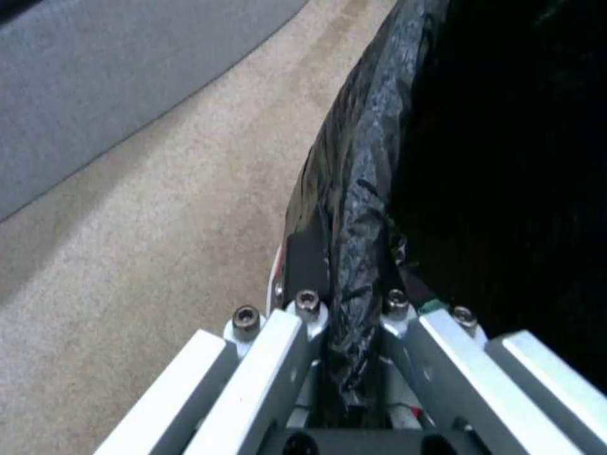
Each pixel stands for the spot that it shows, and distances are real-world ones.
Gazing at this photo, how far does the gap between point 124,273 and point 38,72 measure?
0.678ft

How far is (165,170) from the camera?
0.487m

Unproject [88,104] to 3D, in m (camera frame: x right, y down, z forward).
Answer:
(-0.300, -0.129, 0.428)

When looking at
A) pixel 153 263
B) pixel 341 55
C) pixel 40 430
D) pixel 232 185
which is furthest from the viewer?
pixel 341 55

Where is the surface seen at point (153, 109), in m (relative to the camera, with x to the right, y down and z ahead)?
(-0.250, -0.147, 0.511)

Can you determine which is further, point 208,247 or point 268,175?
point 268,175

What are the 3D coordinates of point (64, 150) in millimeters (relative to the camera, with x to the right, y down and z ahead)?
(-338, -82, 432)

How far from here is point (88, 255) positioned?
41.3 centimetres

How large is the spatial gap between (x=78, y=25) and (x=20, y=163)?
0.156 m

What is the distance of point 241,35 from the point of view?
0.589 metres

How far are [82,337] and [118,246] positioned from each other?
3.86 inches

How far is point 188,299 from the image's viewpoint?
40.2cm

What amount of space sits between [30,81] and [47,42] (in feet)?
0.135

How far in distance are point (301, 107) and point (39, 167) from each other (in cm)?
40.8

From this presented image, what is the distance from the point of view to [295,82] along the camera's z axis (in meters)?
0.609

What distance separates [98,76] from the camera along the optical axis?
42.1cm

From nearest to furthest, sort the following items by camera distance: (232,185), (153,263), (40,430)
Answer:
(40,430)
(153,263)
(232,185)

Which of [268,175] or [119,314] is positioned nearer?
[119,314]

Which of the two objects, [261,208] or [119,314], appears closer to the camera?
[119,314]

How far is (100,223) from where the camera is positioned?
0.435 meters

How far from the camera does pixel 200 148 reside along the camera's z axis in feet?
1.678

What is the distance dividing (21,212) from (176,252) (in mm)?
224

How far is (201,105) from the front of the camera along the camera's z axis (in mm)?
555
